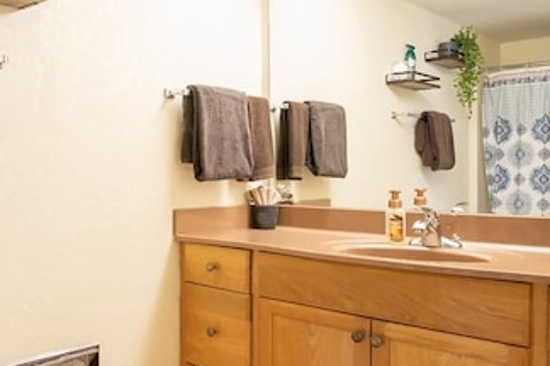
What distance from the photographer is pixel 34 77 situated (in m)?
1.78

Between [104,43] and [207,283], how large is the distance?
0.90 meters

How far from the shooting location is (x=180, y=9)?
226 centimetres

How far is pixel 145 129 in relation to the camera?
2.12 meters

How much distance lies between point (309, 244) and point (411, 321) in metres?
0.47

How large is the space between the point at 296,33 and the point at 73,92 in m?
1.06

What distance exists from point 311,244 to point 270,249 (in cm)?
15

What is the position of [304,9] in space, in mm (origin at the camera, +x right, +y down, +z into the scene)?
(110, -705, 2589)

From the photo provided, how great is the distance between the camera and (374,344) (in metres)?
1.70

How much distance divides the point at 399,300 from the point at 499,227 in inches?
23.4

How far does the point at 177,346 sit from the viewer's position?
2.24 meters

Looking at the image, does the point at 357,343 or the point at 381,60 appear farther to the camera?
the point at 381,60

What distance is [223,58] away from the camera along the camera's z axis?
244 centimetres

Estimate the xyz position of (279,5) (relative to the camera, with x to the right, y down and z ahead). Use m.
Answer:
(0.01, -0.74, 2.63)

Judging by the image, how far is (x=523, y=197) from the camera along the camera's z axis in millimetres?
2047

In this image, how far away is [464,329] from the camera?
155 cm

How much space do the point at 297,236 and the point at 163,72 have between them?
2.54 feet

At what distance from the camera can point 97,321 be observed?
1961mm

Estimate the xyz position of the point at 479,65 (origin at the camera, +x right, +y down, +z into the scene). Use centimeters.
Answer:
(67, -39, 219)

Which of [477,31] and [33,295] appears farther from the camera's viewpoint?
[477,31]

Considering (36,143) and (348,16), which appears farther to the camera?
(348,16)
